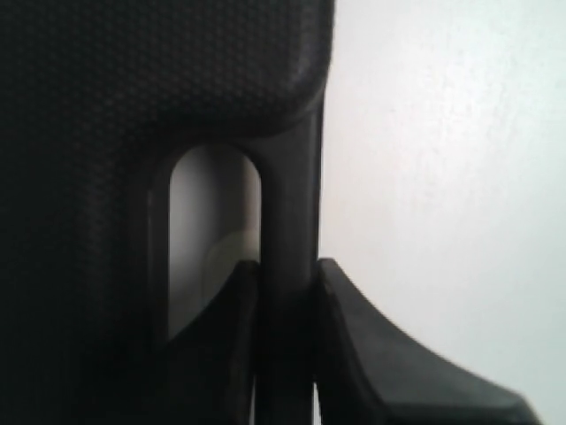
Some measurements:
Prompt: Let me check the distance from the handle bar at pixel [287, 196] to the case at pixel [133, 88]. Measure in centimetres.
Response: Looks like 3.8 centimetres.

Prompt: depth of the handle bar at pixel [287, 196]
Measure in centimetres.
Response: Approximately 9.6 centimetres.

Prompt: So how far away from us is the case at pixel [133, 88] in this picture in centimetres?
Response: The depth is 8.1 centimetres.

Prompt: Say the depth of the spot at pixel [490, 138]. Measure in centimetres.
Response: It's roughly 13.8 centimetres from the lens.

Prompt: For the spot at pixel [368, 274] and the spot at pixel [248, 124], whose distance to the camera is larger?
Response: That's the spot at pixel [368, 274].

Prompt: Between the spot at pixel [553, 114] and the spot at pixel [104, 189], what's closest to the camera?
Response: The spot at pixel [104, 189] is closer.

